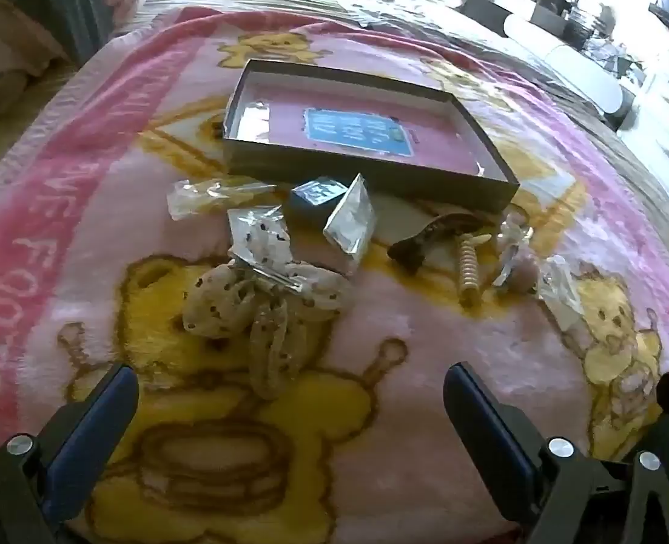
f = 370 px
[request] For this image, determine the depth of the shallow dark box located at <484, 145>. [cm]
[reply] 42.4 centimetres
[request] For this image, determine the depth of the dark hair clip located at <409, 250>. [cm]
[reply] 27.9 centimetres
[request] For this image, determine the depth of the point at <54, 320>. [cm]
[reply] 19.8 centimetres
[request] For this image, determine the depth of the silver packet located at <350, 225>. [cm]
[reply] 26.6 centimetres
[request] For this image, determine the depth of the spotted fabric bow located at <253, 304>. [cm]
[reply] 20.3 centimetres
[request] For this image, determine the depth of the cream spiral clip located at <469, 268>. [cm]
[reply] 28.7 centimetres
